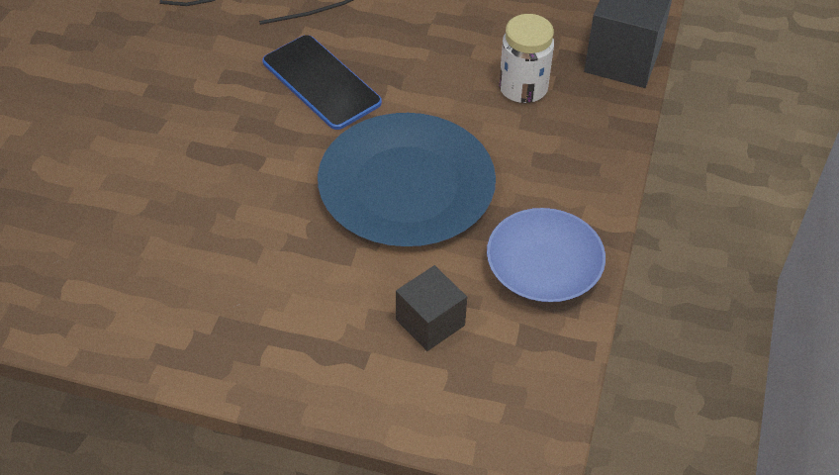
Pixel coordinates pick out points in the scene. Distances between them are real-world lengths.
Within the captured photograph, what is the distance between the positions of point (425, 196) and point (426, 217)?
0.030 meters

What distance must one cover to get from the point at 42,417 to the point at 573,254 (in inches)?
46.39

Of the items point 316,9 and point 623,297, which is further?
point 623,297

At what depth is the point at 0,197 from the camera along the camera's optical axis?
1.374 m

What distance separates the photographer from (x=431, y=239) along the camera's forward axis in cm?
132.5

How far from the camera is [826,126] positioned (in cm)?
258.9

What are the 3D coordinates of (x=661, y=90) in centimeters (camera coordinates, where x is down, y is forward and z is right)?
(-17.9, 149.6, 29.5)

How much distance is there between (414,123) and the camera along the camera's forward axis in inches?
56.56

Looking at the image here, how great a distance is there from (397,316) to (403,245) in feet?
0.286

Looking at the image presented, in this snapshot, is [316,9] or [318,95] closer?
[318,95]

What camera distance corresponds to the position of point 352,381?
4.038 feet

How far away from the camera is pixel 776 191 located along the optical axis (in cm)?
247.2

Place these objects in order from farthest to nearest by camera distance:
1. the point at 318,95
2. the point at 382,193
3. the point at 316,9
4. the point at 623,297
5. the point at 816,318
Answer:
the point at 623,297, the point at 816,318, the point at 316,9, the point at 318,95, the point at 382,193

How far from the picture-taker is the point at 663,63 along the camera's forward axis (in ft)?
5.007

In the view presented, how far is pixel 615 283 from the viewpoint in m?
1.312

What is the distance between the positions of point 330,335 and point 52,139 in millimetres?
433

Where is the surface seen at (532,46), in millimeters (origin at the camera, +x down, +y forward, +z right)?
(-219, 1404, 130)
